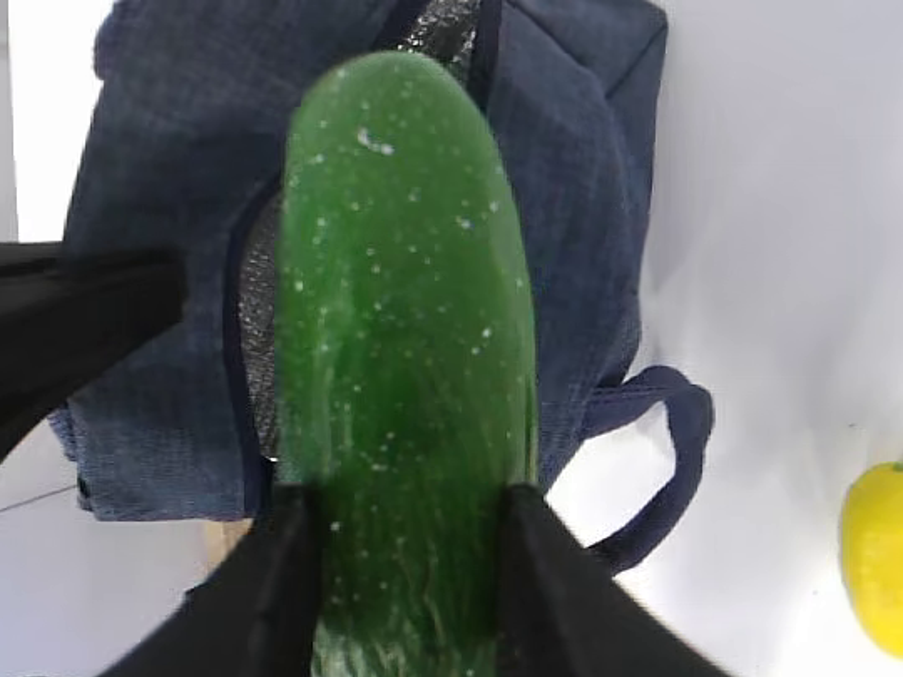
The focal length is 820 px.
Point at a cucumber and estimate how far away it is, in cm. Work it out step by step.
Pixel: (400, 335)
Edge pixels: (278, 430), (535, 423)
Apparent size = sqrt((535 - 278)**2 + (430 - 423)**2) = 257 px
Physical size ~ 3.7 cm
Distance from the camera = focal length * physical size / apparent size = 820 * 3.7 / 257 = 11.8 cm
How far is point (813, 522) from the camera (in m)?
0.314
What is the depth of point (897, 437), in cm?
28.9
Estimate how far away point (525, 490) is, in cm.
11.3
